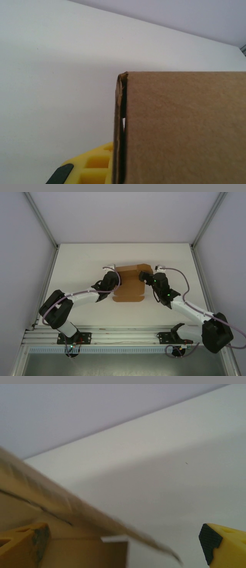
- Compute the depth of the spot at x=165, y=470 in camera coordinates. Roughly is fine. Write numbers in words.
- thirty-three centimetres
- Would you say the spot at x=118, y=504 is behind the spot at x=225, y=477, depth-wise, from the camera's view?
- yes
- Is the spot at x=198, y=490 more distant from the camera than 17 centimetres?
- yes
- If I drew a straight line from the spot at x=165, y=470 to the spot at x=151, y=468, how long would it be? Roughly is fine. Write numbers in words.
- three centimetres
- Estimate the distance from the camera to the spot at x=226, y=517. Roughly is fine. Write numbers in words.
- twenty-three centimetres
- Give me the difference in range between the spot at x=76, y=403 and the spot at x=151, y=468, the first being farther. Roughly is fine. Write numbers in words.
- thirteen centimetres
